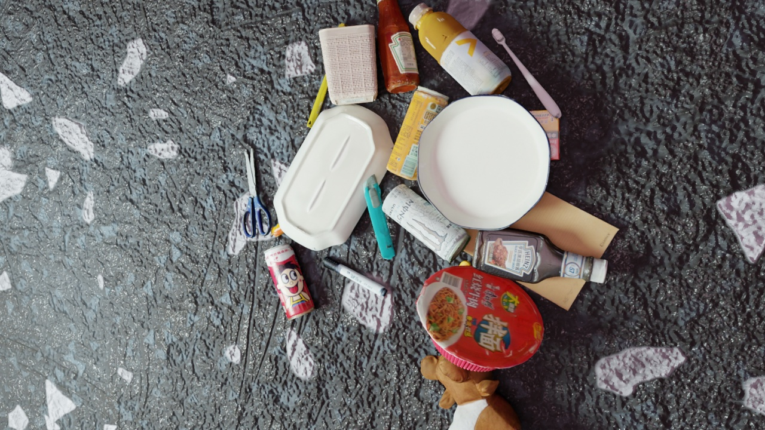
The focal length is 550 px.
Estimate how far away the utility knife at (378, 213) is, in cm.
93.4
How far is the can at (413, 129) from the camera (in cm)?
89.8
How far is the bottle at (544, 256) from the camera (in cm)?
84.2
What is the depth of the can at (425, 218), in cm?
89.7
